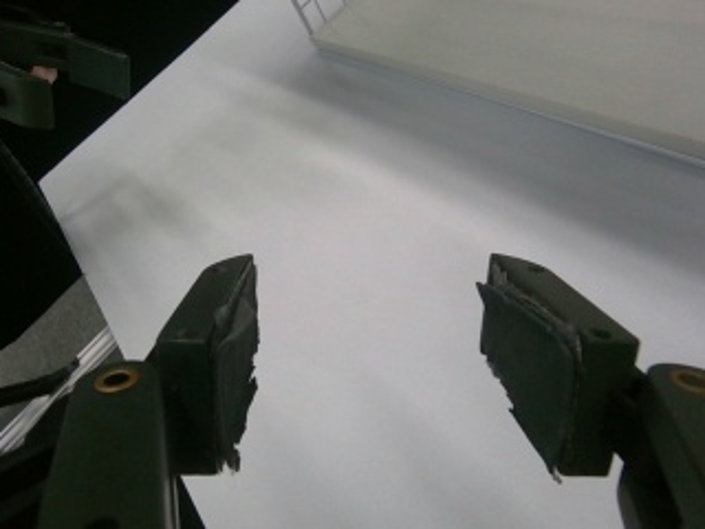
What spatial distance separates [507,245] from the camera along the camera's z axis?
0.24m

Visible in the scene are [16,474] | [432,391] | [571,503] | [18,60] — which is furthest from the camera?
[18,60]

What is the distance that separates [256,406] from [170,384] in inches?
7.40

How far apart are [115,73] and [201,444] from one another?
26.0 cm

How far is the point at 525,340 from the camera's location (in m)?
0.09

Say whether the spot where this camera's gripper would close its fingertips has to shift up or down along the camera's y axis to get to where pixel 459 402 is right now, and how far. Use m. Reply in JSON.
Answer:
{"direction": "down", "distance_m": 0.053}

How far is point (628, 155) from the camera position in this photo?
0.24m

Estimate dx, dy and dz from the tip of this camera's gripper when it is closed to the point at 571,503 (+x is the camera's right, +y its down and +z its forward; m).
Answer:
(0.075, 0.080, 0.063)

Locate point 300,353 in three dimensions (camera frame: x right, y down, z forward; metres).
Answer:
(-0.028, 0.048, 0.255)

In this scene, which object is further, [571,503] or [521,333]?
[571,503]

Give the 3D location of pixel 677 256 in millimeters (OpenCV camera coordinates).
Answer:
(136, -3, 206)

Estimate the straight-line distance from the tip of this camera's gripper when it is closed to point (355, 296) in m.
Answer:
0.15

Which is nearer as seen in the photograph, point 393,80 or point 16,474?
point 16,474

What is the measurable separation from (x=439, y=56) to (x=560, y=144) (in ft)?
0.35

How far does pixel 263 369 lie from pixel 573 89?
22.2 centimetres

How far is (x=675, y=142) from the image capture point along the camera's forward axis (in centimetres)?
22.0

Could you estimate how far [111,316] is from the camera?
0.33m

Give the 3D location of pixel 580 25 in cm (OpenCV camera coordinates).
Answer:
(12.9, -13.6, 27.6)

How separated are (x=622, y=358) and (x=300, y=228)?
246 millimetres

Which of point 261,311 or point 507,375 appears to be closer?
point 507,375

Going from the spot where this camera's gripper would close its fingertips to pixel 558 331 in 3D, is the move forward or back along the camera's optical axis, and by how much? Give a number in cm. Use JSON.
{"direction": "back", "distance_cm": 3.5}

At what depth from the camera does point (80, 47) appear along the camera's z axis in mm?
257

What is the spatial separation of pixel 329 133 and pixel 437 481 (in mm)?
239

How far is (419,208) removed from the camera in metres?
0.27

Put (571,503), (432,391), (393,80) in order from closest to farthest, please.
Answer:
(571,503) → (432,391) → (393,80)

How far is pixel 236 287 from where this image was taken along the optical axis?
0.09 metres

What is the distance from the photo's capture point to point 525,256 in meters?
0.23
